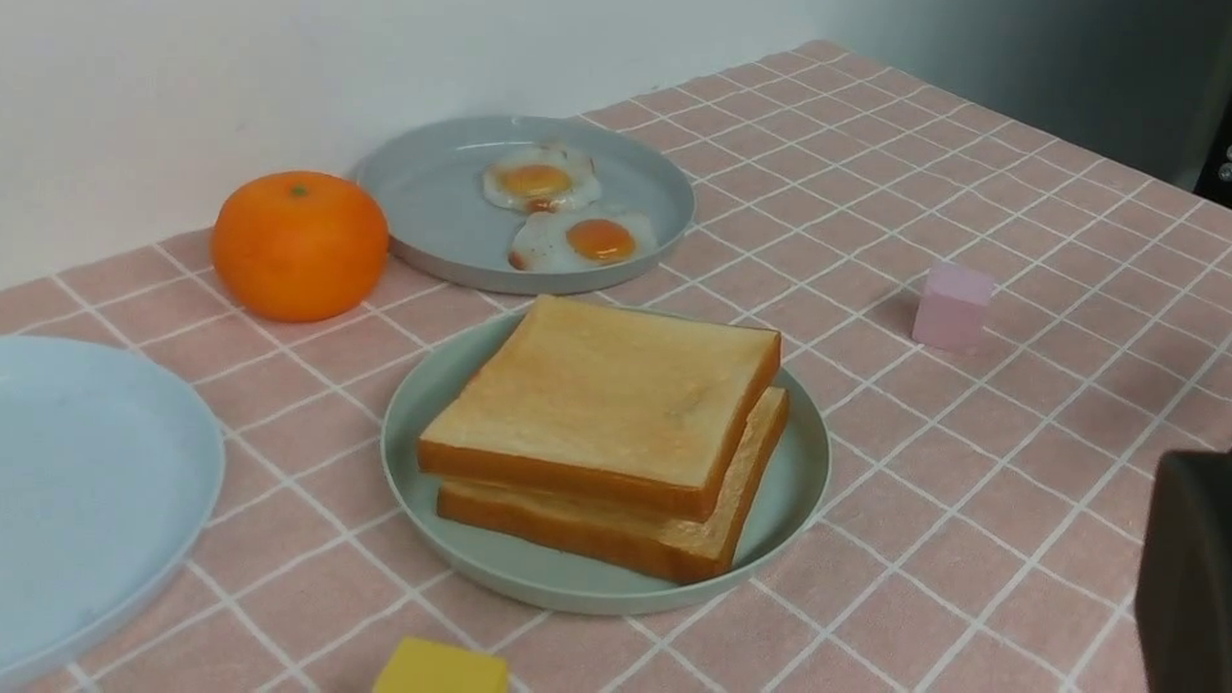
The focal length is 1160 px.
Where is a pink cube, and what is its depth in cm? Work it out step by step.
Pixel: (958, 290)
Edges: (944, 349), (964, 266)
Size in the image = sqrt((964 - 944)^2 + (349 - 266)^2) = 85 px
Real size ≈ 4.9 cm
Distance from the camera = focal length * real size / size in the image = 1160 * 4.9 / 85 = 66.9 cm
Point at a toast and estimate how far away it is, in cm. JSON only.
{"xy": [598, 415], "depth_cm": 49.4}
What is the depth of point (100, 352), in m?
0.50
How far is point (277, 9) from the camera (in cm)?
60.2
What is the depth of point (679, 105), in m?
0.88
